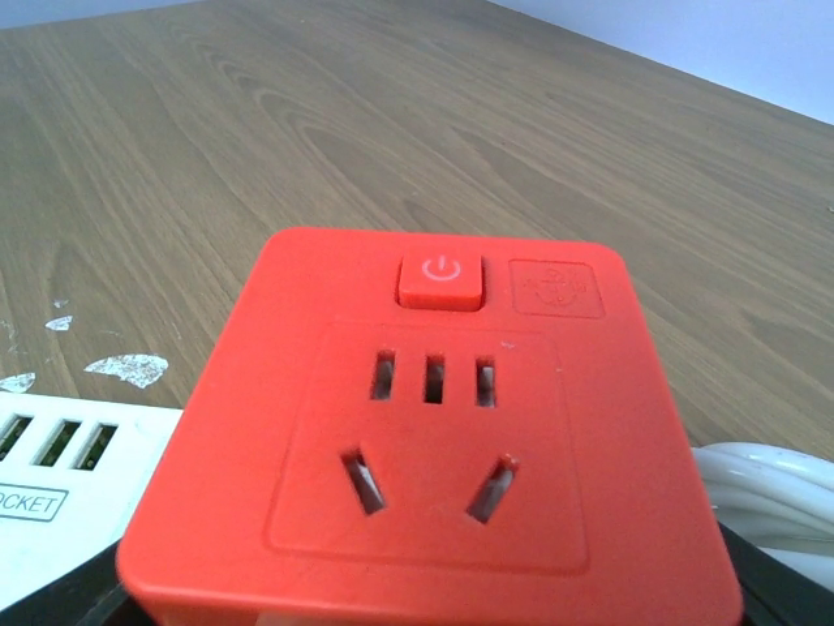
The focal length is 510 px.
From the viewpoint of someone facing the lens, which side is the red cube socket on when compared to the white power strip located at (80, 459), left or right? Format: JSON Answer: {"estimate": "left"}
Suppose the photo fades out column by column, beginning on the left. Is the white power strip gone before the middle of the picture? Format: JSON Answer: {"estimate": "yes"}
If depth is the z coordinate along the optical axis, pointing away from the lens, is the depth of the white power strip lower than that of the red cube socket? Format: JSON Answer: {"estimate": "no"}
